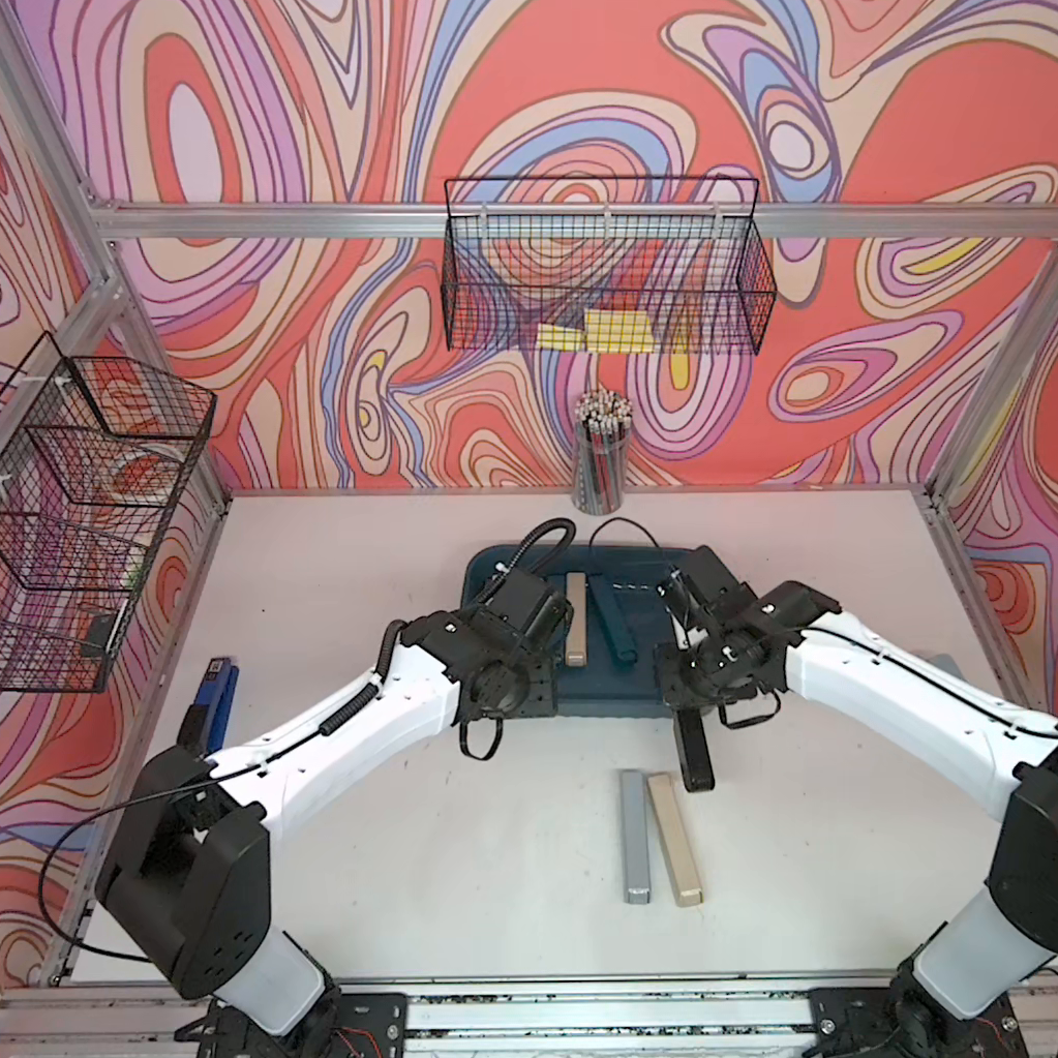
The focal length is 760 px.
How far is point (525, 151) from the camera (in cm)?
87.9
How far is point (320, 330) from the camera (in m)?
1.045
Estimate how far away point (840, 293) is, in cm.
101.3
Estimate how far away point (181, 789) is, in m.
0.441
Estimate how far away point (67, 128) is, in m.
0.834
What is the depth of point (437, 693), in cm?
55.4
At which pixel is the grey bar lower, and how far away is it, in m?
(634, 786), 0.878 m
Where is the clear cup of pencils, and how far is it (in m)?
(602, 447), 1.093 m
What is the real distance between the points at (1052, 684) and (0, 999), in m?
1.281
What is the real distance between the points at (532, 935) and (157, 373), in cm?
75.2
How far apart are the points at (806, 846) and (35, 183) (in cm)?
113.6
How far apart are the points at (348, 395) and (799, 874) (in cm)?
88.2
